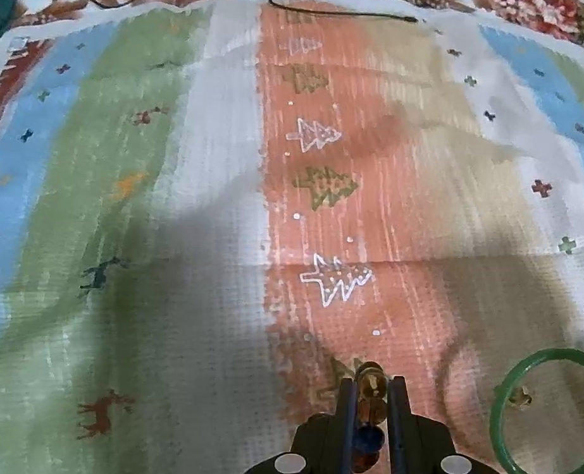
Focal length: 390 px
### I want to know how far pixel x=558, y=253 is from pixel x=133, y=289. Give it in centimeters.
Just about 29.9 cm.

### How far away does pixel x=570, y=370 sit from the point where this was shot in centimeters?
It's roughly 19.7 cm from the lens.

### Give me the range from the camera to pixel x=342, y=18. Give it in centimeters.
I'd estimate 42.6 cm.

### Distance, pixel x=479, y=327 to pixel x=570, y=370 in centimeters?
I get 7.5 cm.

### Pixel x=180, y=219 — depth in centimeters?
Depth: 24.5 cm.

